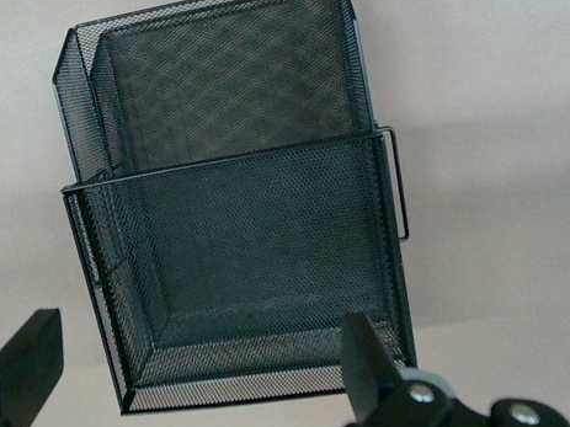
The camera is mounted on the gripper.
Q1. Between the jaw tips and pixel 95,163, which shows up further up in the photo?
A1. pixel 95,163

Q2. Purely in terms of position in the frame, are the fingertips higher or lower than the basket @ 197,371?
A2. higher

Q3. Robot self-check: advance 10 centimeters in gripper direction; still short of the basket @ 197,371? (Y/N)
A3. Y

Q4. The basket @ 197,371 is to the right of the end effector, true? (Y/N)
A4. N

